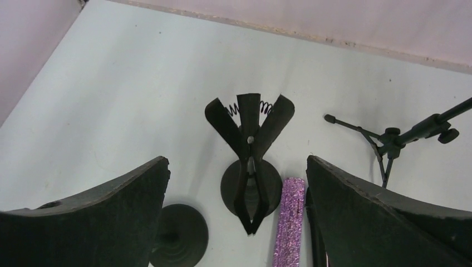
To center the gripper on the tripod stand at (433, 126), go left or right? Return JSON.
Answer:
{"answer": "right"}
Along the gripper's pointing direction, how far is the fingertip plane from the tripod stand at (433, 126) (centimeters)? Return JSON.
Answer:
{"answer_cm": 11.3}
